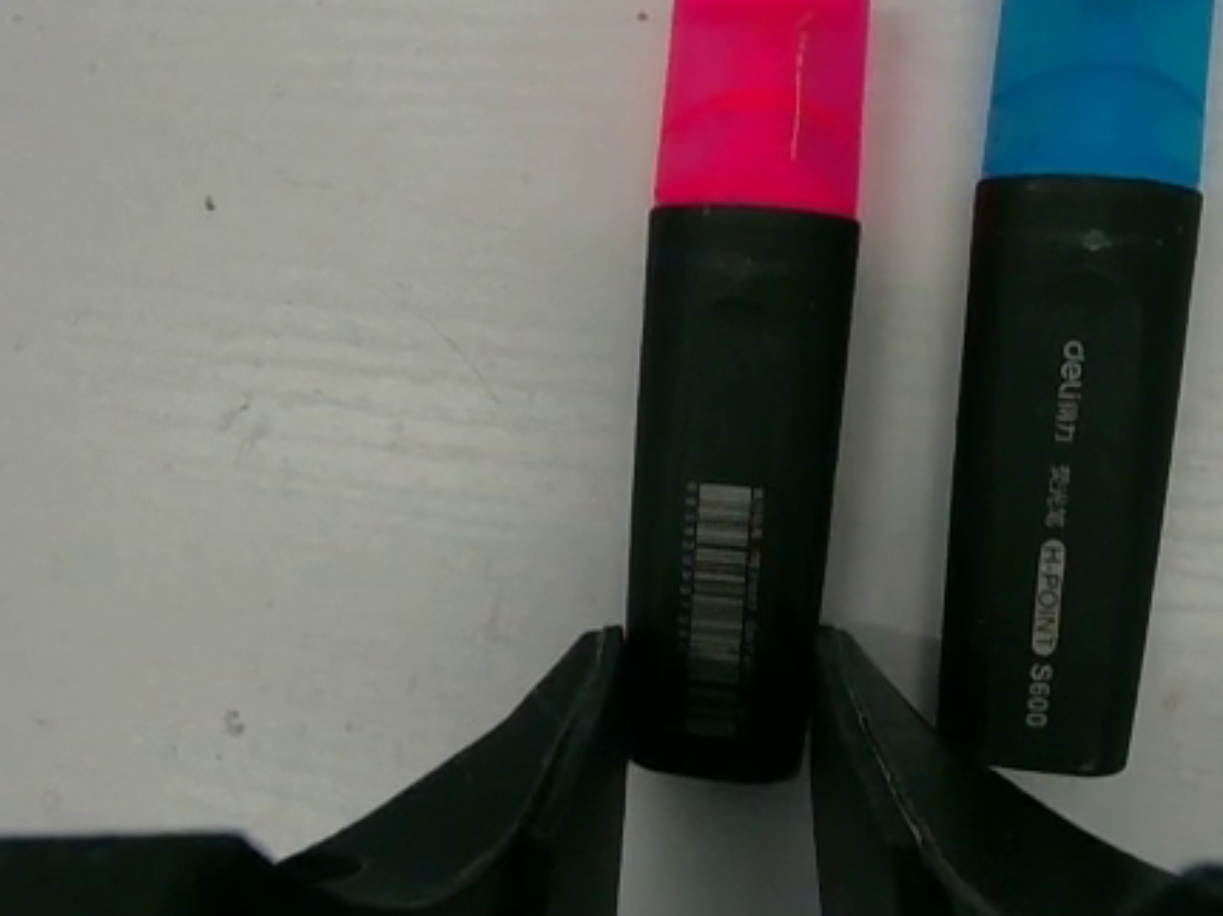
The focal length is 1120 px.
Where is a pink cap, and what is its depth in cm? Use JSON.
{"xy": [766, 83], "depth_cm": 13.8}
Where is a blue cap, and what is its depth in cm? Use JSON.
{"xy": [1099, 49], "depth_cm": 13.5}
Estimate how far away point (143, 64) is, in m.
0.169
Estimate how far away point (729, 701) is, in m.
0.140
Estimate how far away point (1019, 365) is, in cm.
13.7
